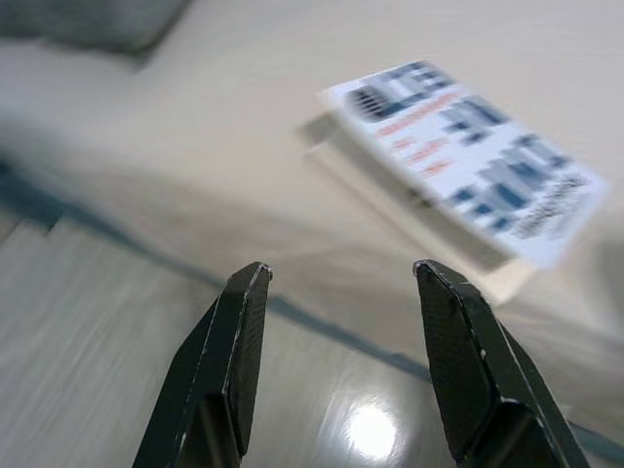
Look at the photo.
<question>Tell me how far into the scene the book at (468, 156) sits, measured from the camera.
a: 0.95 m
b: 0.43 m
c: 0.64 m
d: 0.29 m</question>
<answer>d</answer>
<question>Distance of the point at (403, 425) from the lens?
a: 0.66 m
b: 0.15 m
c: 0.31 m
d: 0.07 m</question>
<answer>a</answer>
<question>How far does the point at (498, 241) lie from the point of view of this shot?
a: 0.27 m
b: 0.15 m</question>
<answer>a</answer>
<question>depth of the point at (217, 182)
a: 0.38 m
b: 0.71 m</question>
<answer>a</answer>
